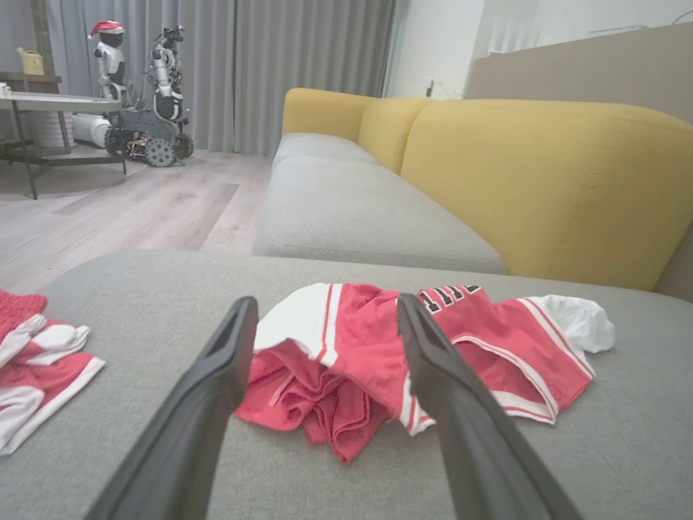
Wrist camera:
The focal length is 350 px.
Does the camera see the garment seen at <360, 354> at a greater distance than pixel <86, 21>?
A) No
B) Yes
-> A)
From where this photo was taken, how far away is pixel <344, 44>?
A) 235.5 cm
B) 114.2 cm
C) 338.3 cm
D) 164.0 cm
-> C)
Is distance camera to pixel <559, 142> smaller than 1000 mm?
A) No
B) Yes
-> B)
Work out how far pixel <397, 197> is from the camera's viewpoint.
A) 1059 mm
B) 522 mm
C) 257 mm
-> A)
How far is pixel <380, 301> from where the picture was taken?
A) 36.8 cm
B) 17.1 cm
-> A)
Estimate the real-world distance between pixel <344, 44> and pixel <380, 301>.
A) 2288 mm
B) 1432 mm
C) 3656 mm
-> C)
